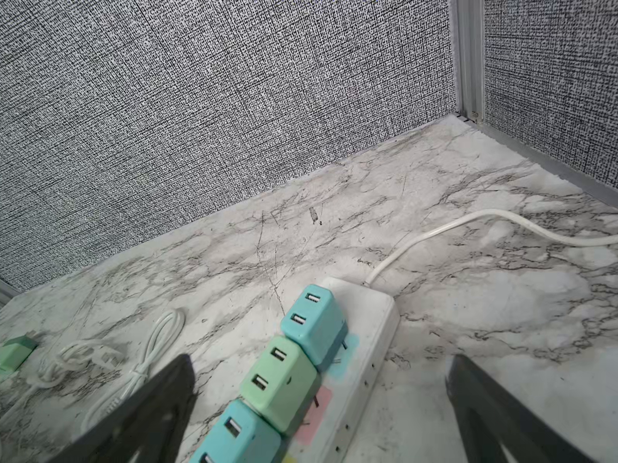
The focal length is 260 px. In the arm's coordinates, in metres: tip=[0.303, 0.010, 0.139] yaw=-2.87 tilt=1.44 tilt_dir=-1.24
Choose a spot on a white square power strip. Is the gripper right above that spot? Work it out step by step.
White square power strip: pixel (323, 438)
Where the gripper would land: below the image
Gap right in the image: about -0.042 m
Gap up in the image: about 0.016 m
Image right, in the arm's axes = (cos(yaw), sin(yaw)) = (cos(-2.87), sin(-2.87)) = (-0.963, -0.268)
Image up, in the arm's axes = (-sin(yaw), cos(yaw)) = (0.268, -0.963)
Move = gap right * image right + gap up * image up = -0.042 * (-0.963, -0.268) + 0.016 * (0.268, -0.963) = (0.045, -0.004) m
New position = tip + move = (0.303, 0.010) + (0.045, -0.004) = (0.348, 0.006) m
Length of the move = sqrt(0.045^2 + (-0.004)^2) = 0.045 m
Lined up (within 0.02 m)? 0.045 >= 0.02, so no
